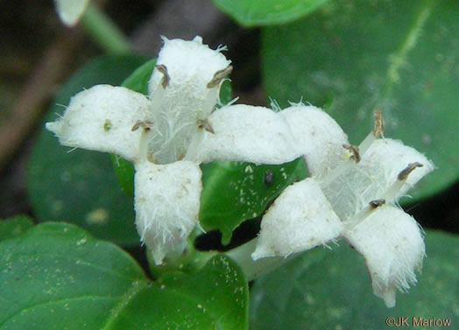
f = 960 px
Operator: I'd like the distance from the camera to the fuzzy white petal near 182,94.
Robot: Looking through the camera, the fuzzy white petal near 182,94 is about 2.4in away.
Operator: Please estimate how far the fuzzy white petal near 182,94 lies from the twin flower pair near 257,139.
Robot: The distance separating the fuzzy white petal near 182,94 and the twin flower pair near 257,139 is roughly 0.3in.
